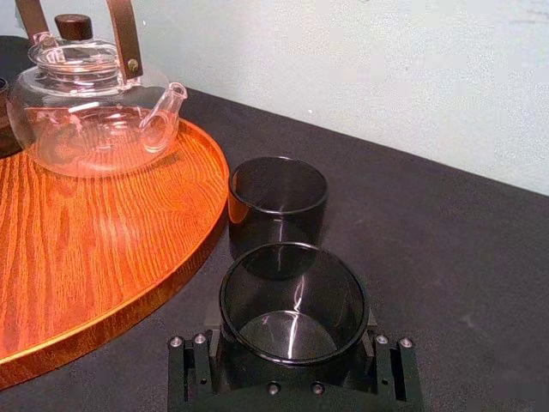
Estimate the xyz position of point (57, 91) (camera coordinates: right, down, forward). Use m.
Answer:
(-0.176, -0.096, 0.269)

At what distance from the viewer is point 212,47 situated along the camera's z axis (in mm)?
466

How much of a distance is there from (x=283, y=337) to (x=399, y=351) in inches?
2.56

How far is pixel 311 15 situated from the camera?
377 millimetres

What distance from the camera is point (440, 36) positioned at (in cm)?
32.4

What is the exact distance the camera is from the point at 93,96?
26.9 centimetres

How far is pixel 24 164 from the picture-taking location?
318 mm

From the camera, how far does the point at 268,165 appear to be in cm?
25.0

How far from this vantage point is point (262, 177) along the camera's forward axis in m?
0.253

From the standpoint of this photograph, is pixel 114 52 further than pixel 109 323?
Yes

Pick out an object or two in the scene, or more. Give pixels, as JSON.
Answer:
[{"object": "glass", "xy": [293, 300]}]

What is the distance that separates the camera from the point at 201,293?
221 mm

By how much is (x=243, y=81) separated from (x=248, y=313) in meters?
0.365

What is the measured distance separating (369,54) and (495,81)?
0.126 m

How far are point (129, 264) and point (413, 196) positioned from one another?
25.1 cm

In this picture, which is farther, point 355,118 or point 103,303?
point 355,118

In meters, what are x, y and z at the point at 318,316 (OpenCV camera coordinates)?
(0.024, 0.060, 0.193)

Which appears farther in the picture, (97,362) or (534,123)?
(534,123)
